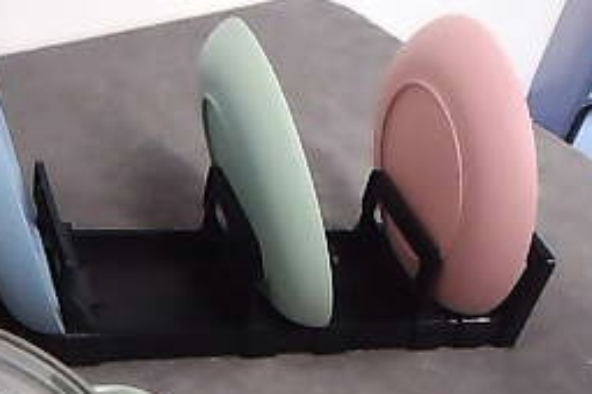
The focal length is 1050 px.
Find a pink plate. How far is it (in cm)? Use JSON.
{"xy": [458, 149], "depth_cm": 64.2}
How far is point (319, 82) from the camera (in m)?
1.03
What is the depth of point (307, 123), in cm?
95.8
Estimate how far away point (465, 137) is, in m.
0.63
